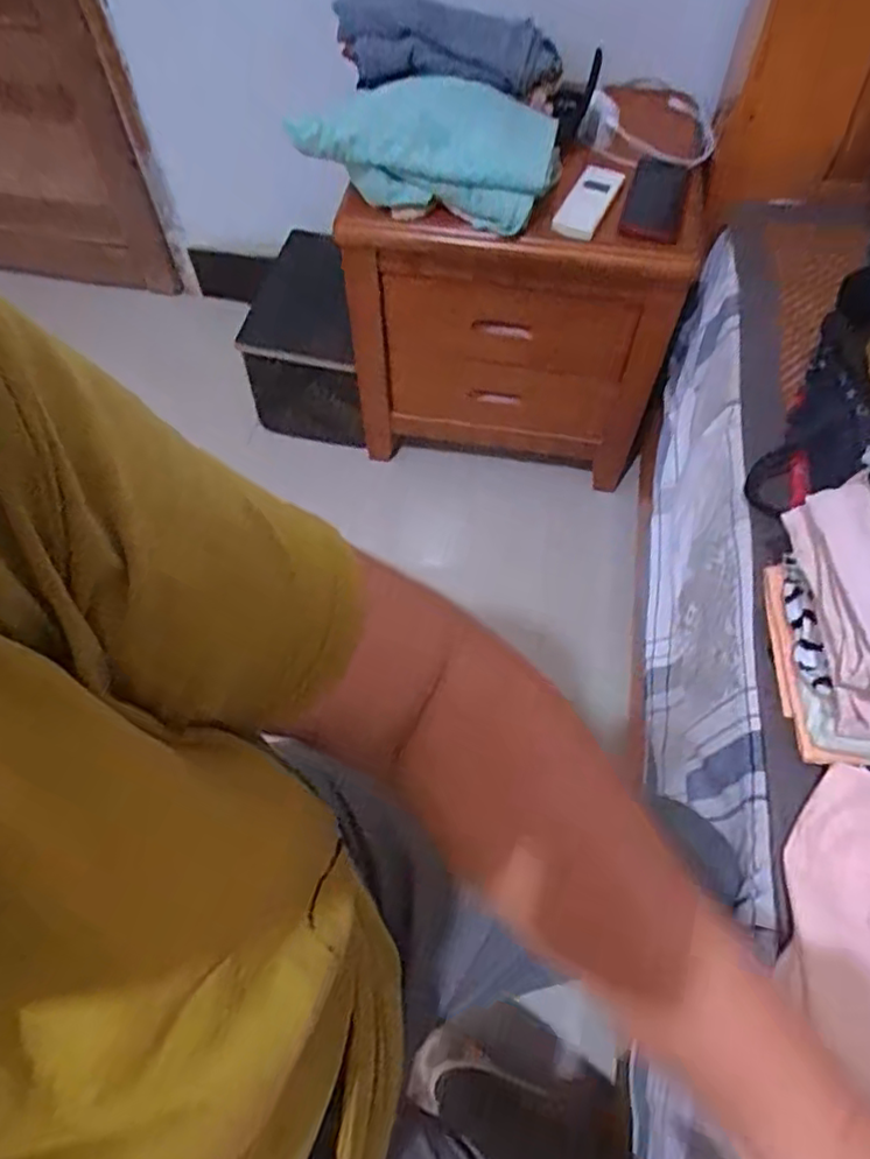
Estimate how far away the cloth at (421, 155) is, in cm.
94.0
